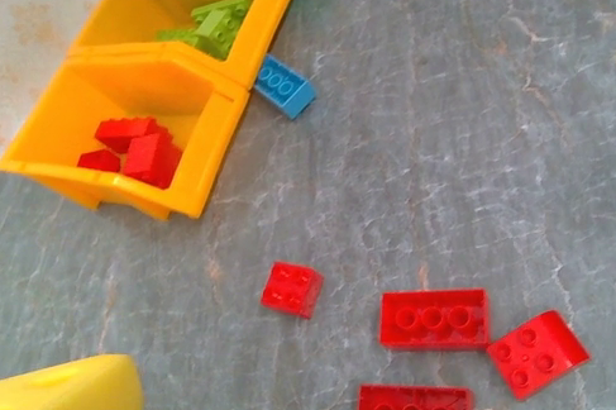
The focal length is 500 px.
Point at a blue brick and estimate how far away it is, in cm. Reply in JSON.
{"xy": [278, 85], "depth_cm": 42.9}
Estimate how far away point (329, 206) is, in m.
0.380
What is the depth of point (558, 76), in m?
0.366
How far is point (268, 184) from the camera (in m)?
0.411
